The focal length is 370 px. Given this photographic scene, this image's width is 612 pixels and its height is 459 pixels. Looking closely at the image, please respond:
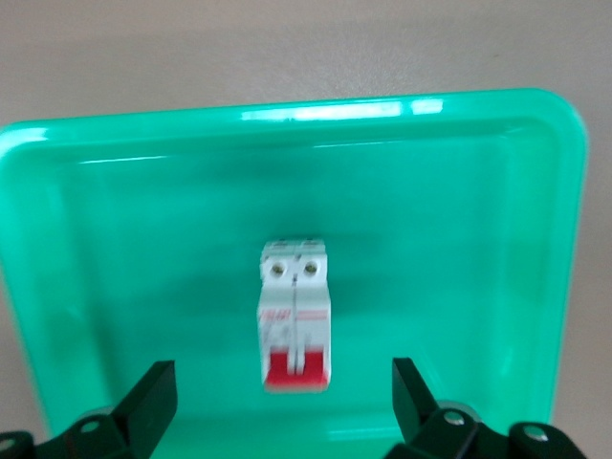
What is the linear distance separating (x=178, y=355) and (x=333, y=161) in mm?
169

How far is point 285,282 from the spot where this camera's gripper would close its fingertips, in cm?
4.5

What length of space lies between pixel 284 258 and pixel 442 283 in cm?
11.4

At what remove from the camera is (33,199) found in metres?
0.215

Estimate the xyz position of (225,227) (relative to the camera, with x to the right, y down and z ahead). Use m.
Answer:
(-0.052, -0.002, 0.233)

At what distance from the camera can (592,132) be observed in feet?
0.729

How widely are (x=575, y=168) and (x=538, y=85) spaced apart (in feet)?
0.180

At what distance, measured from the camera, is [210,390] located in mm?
264

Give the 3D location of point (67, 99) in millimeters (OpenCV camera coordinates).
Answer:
(-139, -76, 211)

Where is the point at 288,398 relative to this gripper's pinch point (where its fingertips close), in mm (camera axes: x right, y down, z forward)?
(-4, 62, 104)

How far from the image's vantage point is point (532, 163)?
0.707 feet

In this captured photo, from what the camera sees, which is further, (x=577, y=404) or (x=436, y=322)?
(x=577, y=404)

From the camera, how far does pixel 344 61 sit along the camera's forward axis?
20.9 cm

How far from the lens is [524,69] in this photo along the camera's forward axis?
0.695ft

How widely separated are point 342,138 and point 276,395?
0.185 m

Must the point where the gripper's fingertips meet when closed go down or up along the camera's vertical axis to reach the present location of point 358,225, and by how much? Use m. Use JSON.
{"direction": "up", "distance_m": 0.063}

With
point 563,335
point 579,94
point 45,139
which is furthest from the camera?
point 563,335

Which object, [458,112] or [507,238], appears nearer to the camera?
[458,112]

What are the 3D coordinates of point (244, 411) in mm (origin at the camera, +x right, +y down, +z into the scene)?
(-47, 132, 269)

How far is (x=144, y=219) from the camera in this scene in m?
0.230

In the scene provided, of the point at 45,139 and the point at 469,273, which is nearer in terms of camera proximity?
the point at 45,139

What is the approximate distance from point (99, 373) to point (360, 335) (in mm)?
183

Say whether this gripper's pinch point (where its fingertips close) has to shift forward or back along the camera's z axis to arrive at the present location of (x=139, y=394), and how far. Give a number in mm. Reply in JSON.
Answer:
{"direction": "back", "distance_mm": 43}

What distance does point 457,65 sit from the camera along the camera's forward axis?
8.30 inches

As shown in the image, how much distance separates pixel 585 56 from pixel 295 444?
31.7 centimetres

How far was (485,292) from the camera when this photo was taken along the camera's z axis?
248 mm

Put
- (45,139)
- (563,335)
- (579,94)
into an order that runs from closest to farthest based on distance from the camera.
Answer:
(45,139) < (579,94) < (563,335)
